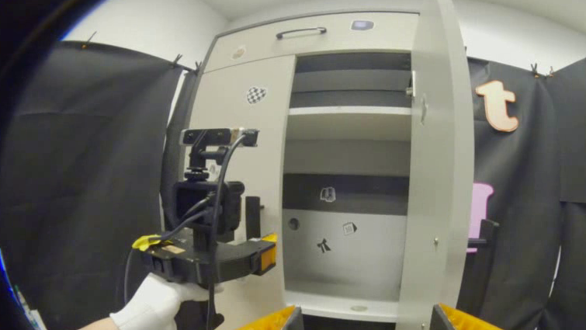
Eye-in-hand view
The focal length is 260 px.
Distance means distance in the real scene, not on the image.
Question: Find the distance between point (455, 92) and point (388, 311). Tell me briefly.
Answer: ~50.1 cm

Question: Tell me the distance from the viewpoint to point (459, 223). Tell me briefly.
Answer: The camera is 13.6 cm from point (459, 223).

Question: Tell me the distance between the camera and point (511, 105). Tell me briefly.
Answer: About 79.9 cm from the camera.

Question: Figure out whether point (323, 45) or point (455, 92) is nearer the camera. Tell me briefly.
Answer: Point (455, 92) is the nearer one.

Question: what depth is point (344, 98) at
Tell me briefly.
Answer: About 76.1 cm.

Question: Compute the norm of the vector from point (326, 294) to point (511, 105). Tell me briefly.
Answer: approx 118.8 cm

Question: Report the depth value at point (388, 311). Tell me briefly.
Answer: Around 41.3 cm.

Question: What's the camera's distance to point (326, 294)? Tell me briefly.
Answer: Point (326, 294) sits about 57.1 cm away.

